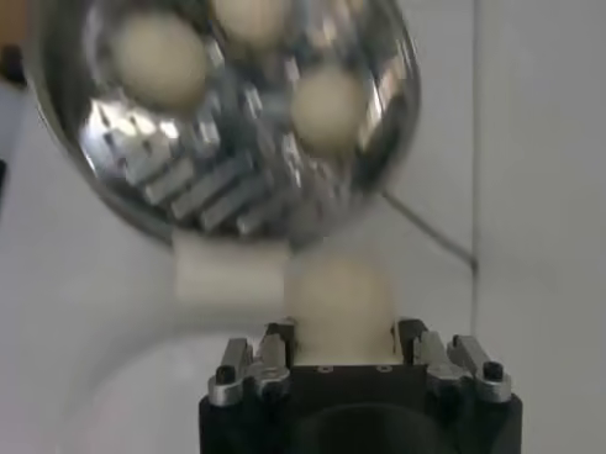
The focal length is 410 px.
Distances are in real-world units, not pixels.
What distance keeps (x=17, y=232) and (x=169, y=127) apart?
0.239 m

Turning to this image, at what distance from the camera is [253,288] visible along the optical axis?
30.9 centimetres

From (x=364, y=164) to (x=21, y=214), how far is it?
0.381 meters

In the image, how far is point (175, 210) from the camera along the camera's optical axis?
0.352 metres

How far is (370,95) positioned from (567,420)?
1.662 ft

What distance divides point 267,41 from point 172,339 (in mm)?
333

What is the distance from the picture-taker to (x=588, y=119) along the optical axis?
25.06 inches

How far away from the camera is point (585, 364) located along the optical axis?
0.545 m

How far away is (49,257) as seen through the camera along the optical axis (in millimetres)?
462

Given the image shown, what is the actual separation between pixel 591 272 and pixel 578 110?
0.264 metres

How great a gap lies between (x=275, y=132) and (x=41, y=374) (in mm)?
354

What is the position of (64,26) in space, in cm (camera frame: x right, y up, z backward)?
(-18.4, 15.5, -32.6)

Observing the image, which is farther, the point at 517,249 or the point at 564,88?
the point at 564,88

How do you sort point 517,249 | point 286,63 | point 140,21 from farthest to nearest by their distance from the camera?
1. point 517,249
2. point 286,63
3. point 140,21

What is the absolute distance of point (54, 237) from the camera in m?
0.467

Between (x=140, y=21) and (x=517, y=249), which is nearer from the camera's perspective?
(x=140, y=21)

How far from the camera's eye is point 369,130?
0.380 m

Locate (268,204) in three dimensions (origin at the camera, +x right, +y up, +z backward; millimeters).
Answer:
(-30, 20, -368)

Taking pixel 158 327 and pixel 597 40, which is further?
pixel 597 40

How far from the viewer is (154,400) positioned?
44.3 centimetres

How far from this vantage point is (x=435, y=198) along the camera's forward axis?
57.4 centimetres

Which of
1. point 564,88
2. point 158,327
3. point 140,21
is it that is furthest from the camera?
point 564,88

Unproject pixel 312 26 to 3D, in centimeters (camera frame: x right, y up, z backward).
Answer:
(1.0, 18.8, -38.5)
